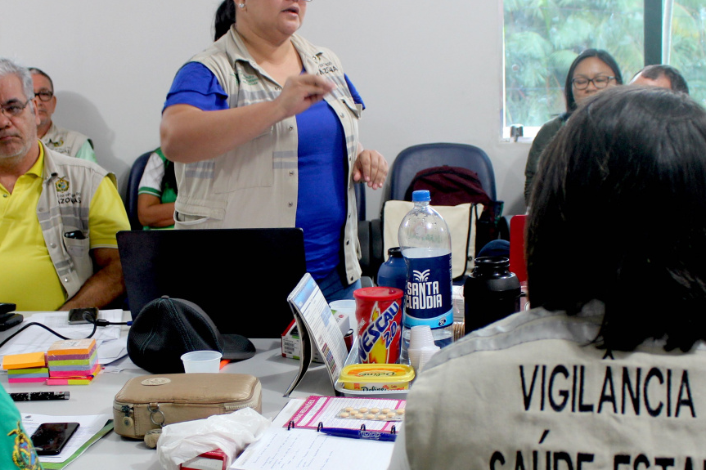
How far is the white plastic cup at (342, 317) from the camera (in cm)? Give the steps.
Endpoints: (346, 299), (346, 336)
True size ~ 9.3 cm
Size in the image = 336 - 299 = 37 px
Focal length ~ 830 px
Depth = focal length * true size / size in the image = 830 * 9.3 / 37 = 208.6 cm
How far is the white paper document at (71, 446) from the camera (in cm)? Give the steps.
Endpoints: (22, 425), (113, 426)
True size ~ 16.3 cm
Size in the image = sqrt((113 - 22)**2 + (426 - 425)**2) = 91 px
Depth = focal length * true size / size in the image = 830 * 16.3 / 91 = 148.7 cm
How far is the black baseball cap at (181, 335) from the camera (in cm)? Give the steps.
Endpoints: (132, 359), (245, 337)
True size ~ 24.4 cm
Size in the image = sqrt((245 - 132)**2 + (359 - 337)**2) = 115 px
Depth = focal length * true size / size in the image = 830 * 24.4 / 115 = 176.1 cm
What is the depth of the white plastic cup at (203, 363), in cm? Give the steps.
Endpoints: (180, 358), (221, 357)
True size ~ 8.1 cm
Size in the image = sqrt((221 - 180)**2 + (358 - 357)**2) = 41 px
Depth = focal length * true size / size in the image = 830 * 8.1 / 41 = 164.0 cm
